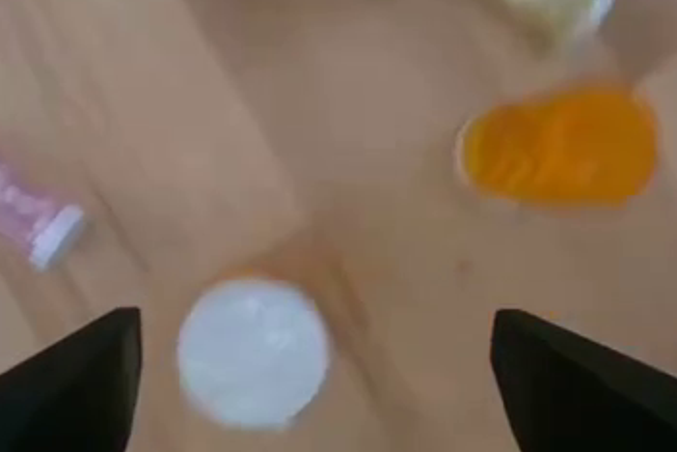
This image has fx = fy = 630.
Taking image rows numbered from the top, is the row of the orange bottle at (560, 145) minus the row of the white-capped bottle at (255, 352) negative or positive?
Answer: negative
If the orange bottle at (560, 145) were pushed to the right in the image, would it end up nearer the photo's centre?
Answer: no
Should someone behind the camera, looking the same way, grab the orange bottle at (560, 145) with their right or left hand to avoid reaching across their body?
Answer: right
